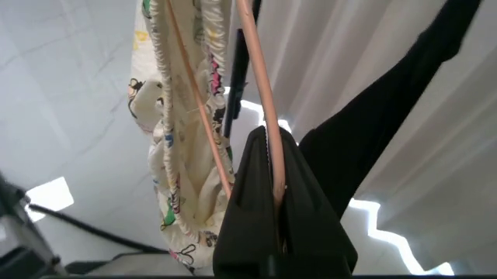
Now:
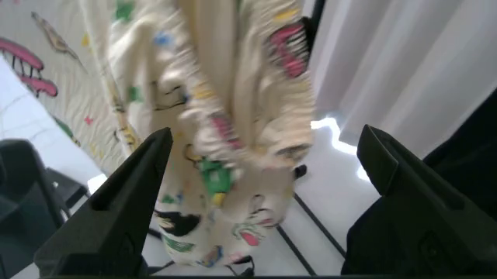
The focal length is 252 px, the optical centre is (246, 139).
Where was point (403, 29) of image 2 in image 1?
[337, 44]
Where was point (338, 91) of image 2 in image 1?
[287, 96]
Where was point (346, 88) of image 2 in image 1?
[294, 94]
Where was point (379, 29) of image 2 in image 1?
[319, 42]
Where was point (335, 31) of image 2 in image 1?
[283, 43]
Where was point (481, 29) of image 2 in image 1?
[392, 47]
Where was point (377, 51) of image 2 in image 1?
[318, 62]
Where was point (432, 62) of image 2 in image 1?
[360, 73]
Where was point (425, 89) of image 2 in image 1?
[356, 96]
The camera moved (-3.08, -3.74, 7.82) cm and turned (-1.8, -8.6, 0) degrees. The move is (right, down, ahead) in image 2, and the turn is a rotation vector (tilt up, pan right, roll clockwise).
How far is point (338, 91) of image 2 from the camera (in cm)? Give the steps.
In image 1: (287, 96)
Lens distortion: small
Without the rotation = (287, 96) rotated by (1.8, 8.6, 0) degrees = (327, 86)
Parallax in x = 327 − 338 = -11 px
Pixels from centre = 327 − 246 = 81 px
Depth = (focal length × move right − pixels from centre × move ahead) / parallax = (252 × (-3.08) − 81 × 7.82) / (-11) = (-776.16 − 633.42) / (-11) = -1409.58 / (-11) = 128.1 cm
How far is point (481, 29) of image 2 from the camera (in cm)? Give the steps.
In image 1: (392, 47)
Lens distortion: too large to triangulate
Estimated depth ≈ 72.6 cm
